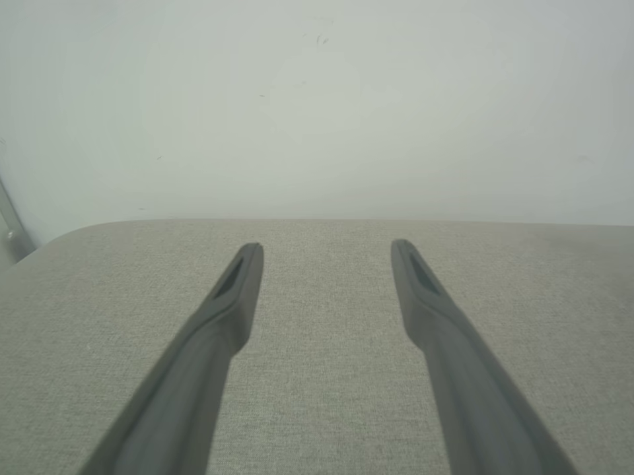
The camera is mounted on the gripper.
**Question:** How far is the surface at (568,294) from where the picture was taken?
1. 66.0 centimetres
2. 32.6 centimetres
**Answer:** 2.

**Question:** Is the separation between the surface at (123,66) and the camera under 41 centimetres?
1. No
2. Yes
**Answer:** 1.

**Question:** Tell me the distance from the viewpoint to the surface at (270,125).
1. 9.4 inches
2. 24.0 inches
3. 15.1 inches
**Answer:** 2.

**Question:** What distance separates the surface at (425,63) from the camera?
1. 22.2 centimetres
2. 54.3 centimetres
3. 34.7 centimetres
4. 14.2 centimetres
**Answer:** 2.

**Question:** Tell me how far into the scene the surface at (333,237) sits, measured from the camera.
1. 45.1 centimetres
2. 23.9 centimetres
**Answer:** 1.

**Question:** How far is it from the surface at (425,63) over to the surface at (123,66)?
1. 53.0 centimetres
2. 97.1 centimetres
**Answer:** 1.

